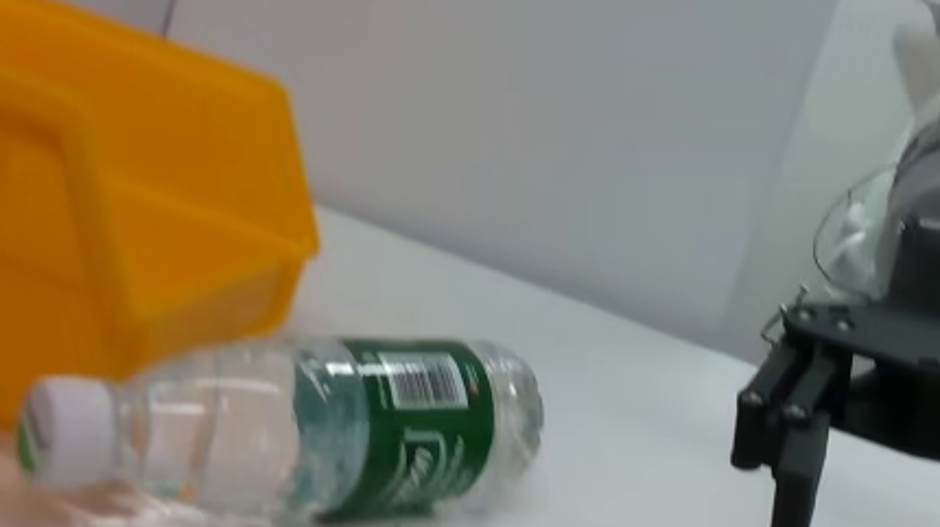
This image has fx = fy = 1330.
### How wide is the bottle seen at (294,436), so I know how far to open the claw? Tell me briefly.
Just about 6.1 centimetres.

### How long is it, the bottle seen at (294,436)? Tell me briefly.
Around 17.9 centimetres, longest side.

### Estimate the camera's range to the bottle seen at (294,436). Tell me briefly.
Looks like 41.6 centimetres.

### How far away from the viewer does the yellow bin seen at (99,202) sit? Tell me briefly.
I'd estimate 41.1 centimetres.

